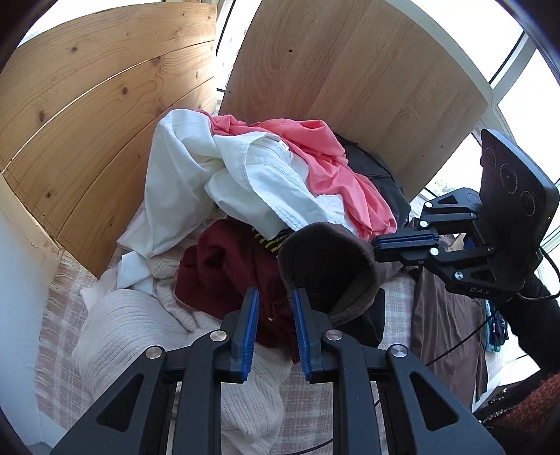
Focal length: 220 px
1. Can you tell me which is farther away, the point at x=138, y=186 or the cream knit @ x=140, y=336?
The point at x=138, y=186.
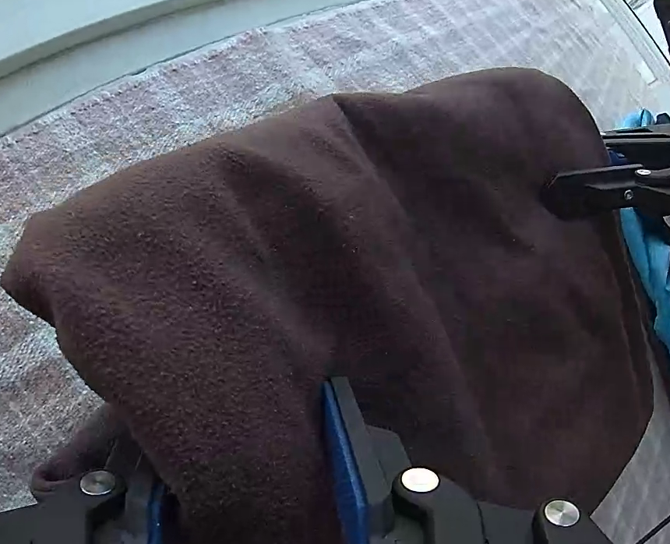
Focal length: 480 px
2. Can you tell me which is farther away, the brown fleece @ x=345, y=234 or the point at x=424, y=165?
The point at x=424, y=165.
